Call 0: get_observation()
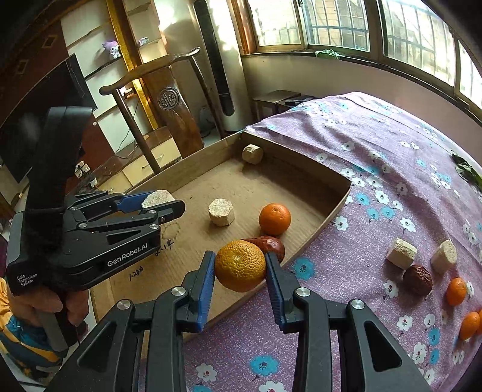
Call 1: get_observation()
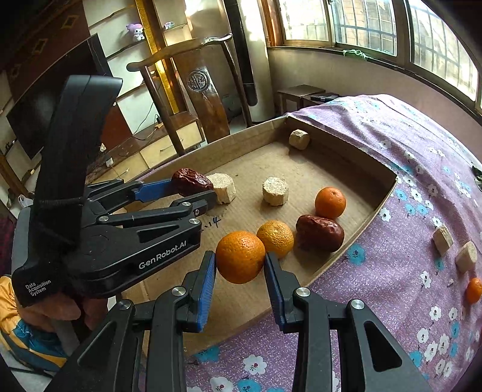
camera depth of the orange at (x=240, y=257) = 11 cm
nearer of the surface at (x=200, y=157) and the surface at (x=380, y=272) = the surface at (x=380, y=272)
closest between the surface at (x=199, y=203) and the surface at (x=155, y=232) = the surface at (x=155, y=232)
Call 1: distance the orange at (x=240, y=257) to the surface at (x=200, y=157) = 18 cm
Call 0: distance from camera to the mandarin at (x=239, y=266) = 10 cm
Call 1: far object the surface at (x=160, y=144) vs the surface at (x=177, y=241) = the surface at (x=160, y=144)
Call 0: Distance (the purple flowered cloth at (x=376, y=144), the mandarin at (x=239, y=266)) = 36 cm
